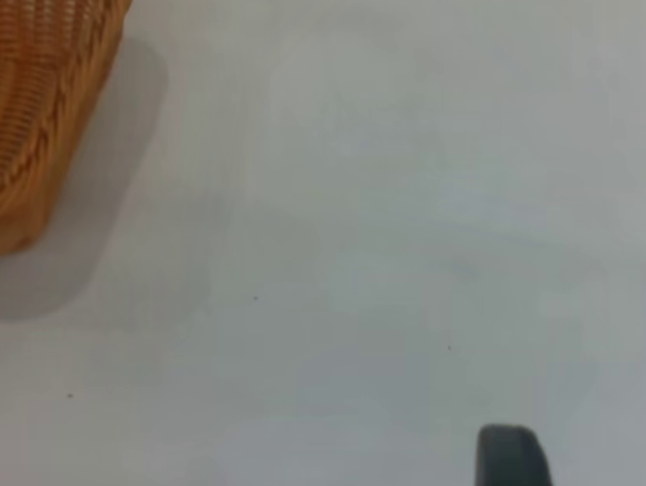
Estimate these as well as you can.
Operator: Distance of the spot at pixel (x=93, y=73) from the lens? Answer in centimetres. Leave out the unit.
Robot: 43.2
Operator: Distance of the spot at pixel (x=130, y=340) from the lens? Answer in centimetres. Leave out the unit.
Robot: 45.8
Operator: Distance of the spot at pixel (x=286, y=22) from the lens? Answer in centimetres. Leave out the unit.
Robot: 57.7
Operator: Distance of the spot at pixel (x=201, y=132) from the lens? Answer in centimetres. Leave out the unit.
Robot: 52.9
